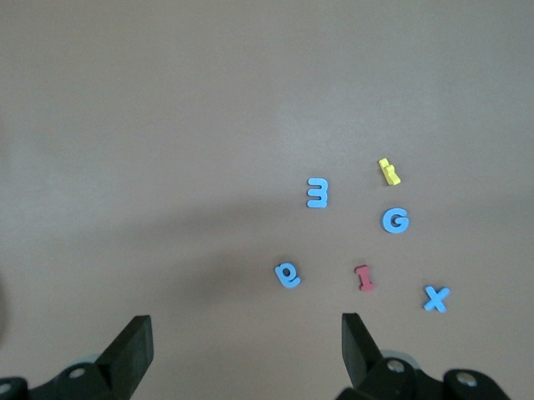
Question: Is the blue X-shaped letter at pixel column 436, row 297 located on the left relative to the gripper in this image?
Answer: no

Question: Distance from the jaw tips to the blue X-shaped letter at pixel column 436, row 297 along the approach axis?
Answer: roughly 0.229 metres

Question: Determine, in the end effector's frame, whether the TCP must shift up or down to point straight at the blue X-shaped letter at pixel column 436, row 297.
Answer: down

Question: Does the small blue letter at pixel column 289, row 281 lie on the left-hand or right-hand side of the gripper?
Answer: right

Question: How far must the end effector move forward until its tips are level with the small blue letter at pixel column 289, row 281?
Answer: roughly 0.243 metres

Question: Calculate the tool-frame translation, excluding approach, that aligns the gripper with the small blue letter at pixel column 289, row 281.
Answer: 0.040 metres right; 0.071 metres down

